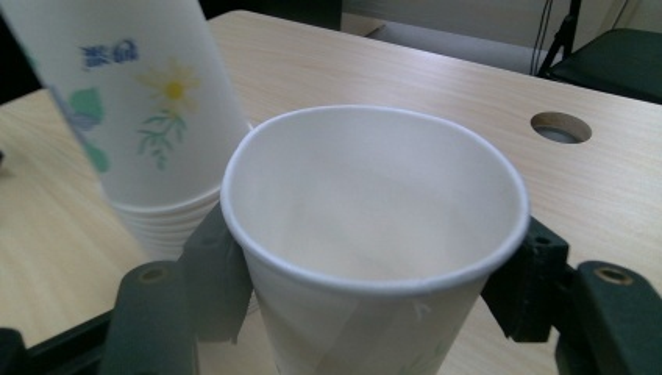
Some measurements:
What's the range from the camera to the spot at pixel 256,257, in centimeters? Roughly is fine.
Roughly 6 centimeters.
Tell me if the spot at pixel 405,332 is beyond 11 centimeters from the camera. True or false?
False
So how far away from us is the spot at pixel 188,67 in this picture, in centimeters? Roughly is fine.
Maybe 11 centimeters.
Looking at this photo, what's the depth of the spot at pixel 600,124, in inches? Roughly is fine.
Depth: 12 inches.
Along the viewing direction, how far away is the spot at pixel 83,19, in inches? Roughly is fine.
About 4 inches from the camera.
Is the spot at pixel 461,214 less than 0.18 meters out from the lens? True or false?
True
